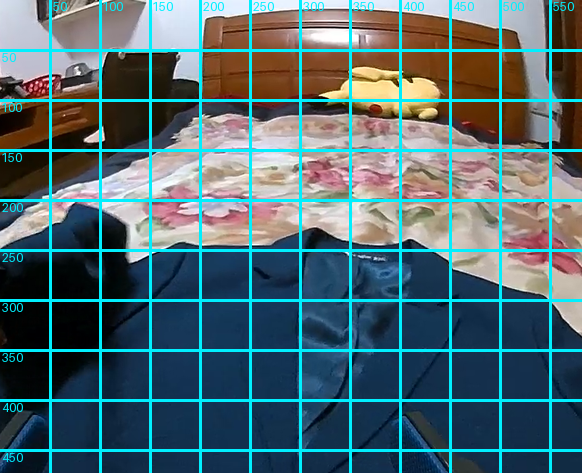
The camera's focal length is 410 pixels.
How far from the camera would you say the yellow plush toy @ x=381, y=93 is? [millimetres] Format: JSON {"result_mm": 1439}
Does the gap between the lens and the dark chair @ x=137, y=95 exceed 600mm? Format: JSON {"result": true}
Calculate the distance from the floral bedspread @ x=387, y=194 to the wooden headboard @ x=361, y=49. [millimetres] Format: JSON {"result_mm": 1148}
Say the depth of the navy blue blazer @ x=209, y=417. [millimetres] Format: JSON {"result_mm": 228}
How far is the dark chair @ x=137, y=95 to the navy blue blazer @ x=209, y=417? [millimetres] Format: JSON {"result_mm": 1276}
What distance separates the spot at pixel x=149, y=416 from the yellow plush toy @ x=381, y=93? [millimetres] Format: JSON {"result_mm": 1445}
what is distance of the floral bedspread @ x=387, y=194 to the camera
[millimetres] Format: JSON {"result_mm": 699}
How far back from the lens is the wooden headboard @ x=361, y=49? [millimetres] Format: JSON {"result_mm": 1583}
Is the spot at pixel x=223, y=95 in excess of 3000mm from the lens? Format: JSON {"result": false}
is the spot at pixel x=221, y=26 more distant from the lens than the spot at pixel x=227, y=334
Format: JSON {"result": true}
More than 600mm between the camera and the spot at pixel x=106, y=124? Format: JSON {"result": true}
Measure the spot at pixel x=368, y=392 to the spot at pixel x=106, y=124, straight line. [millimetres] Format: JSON {"result_mm": 1200}
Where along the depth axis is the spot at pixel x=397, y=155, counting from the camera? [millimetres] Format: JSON {"result_mm": 1053}
